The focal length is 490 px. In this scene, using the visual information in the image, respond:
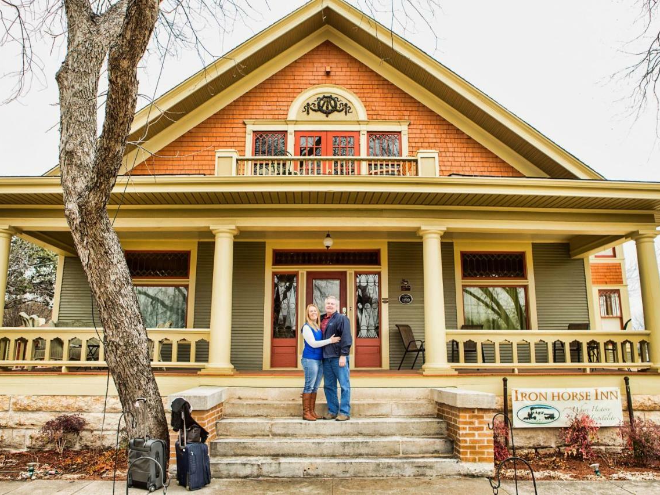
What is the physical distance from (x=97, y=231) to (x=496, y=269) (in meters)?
7.93

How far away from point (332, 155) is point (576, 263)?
5.67 meters

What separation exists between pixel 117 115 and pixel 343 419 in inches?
177

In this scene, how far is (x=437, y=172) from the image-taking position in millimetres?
8463

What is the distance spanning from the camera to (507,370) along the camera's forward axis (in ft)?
29.6

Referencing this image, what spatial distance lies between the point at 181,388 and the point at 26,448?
7.81 ft

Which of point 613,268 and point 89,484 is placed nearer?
point 89,484

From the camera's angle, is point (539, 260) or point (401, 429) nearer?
point (401, 429)

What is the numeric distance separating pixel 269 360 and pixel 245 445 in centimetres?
378

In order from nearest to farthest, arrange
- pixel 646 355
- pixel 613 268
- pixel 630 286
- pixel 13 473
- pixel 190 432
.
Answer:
pixel 190 432 → pixel 13 473 → pixel 646 355 → pixel 613 268 → pixel 630 286

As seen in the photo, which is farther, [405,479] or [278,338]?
[278,338]

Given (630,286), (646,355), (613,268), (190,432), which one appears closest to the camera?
(190,432)

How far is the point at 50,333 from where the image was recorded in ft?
26.6

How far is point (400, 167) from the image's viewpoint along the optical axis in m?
9.28

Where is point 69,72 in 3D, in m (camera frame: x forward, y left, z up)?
(5.36, 2.83, 1.90)

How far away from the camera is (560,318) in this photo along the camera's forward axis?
10.3 m

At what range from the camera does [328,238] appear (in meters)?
9.29

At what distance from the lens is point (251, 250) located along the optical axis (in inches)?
402

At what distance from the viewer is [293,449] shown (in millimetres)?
5951

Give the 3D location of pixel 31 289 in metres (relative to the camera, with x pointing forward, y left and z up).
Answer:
(23.56, 14.27, -1.99)

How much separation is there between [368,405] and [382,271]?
3795 millimetres

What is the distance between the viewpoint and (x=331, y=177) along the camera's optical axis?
7.67 metres

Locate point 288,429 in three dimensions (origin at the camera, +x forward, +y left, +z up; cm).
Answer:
(629, 53, -233)
